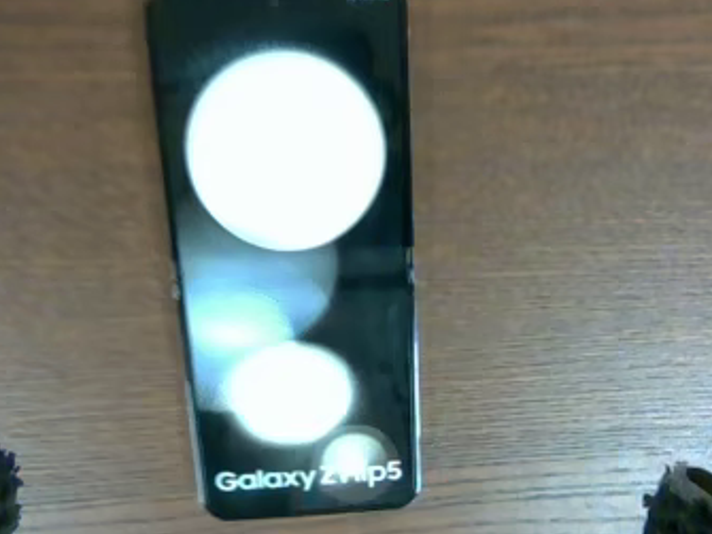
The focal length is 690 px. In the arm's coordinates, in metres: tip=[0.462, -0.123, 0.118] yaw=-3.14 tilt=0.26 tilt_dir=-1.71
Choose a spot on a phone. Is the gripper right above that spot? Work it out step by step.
Phone: pixel (277, 43)
Going straight down, the gripper lands at: (330, 291)
Offset right in the image ≈ -0.015 m
Offset up in the image ≈ 0.071 m
Image right, in the arm's axes = (cos(yaw), sin(yaw)) = (cos(-3.14), sin(-3.14)) = (-1.000, -0.002)
Image up, in the arm's axes = (-sin(yaw), cos(yaw)) = (0.002, -1.000)
Move = offset right · image right + offset up · image up = -0.015 · (-1.000, -0.002) + 0.071 · (0.002, -1.000) = (0.015, -0.071) m
Target = tip + move = (0.462, -0.123) + (0.015, -0.071) = (0.477, -0.194) m
Length of the move = √(0.015² + (-0.071)²) = 0.073 m
Lined up (within 0.02 m)? 0.073 ≥ 0.02, so no
